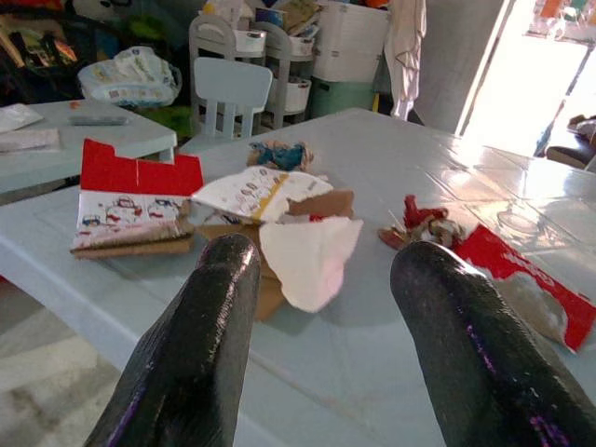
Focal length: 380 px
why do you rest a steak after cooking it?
So the juices redistribute
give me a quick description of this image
Two dark gripper fingers reach toward torn cardboard, paper scraps and crumpled wrappers on a pale table in a cluttered room.
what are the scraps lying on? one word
Table
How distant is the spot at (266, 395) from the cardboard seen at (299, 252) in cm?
9.4
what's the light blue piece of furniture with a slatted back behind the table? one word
Chair
